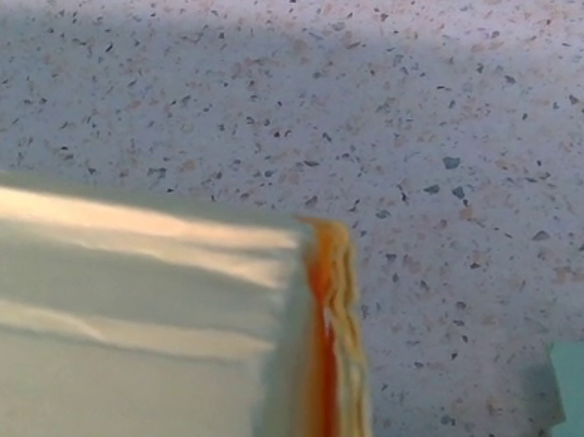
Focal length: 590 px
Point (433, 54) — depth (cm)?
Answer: 16.8 cm
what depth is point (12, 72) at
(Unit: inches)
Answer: 8.0 in
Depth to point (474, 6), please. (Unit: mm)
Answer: 171 mm
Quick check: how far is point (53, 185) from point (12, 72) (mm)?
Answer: 50 mm
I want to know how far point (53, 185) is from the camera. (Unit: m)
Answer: 0.182 m
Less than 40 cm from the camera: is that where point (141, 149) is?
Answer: yes
